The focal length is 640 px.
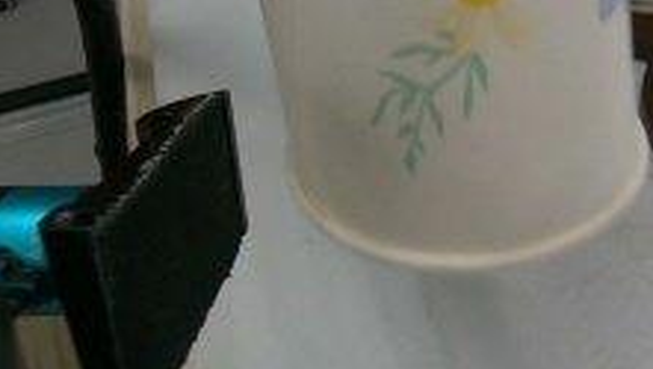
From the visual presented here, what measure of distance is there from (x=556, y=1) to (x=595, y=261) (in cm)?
13.9

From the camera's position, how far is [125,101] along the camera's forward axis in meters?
0.325

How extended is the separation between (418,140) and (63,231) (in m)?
0.046

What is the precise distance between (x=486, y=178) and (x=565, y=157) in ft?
0.041

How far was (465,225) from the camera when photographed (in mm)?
97

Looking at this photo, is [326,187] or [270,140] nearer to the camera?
[326,187]

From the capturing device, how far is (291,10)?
0.303 feet

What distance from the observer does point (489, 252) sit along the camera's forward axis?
9.9 centimetres

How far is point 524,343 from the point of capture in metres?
0.185

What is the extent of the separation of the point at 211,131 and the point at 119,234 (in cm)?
3.0

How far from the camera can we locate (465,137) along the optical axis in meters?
0.089

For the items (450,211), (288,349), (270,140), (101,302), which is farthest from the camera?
(270,140)

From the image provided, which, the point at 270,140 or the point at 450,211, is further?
the point at 270,140

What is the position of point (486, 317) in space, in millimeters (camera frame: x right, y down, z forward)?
(49, 41, 194)

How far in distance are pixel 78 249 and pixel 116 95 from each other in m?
0.268

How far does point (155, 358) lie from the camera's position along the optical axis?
8.4 centimetres

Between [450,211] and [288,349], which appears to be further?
[288,349]

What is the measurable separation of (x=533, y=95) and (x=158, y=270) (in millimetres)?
54

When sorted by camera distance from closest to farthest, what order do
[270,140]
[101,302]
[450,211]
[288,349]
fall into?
1. [101,302]
2. [450,211]
3. [288,349]
4. [270,140]

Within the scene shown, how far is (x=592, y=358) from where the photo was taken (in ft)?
0.579

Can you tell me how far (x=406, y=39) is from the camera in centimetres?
8.4

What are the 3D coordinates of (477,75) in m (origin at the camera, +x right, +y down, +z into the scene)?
(0.020, -0.015, 0.084)

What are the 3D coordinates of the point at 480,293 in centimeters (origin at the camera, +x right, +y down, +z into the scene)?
(4.9, 3.5, 20.0)
